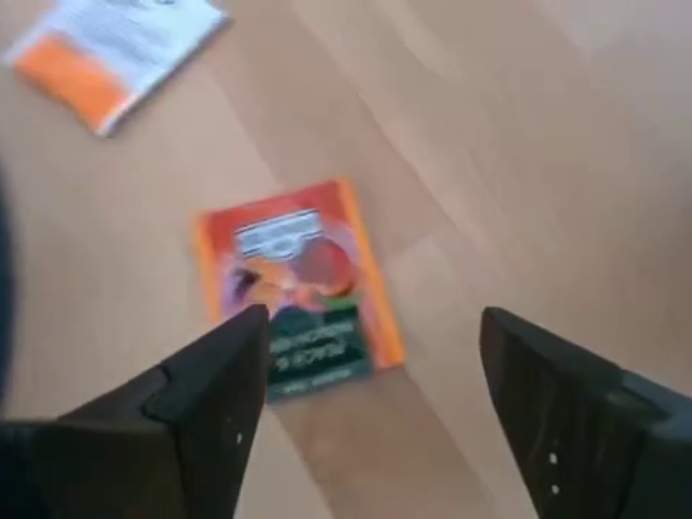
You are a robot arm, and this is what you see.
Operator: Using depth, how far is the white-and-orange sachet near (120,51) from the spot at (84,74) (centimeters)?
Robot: 1.9 cm
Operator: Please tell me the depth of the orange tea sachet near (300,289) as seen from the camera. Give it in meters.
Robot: 0.179 m
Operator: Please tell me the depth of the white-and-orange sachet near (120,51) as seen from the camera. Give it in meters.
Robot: 0.210 m
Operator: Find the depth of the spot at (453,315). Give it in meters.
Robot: 0.175 m
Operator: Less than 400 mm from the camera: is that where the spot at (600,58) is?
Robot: yes
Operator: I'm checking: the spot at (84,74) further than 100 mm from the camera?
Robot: yes
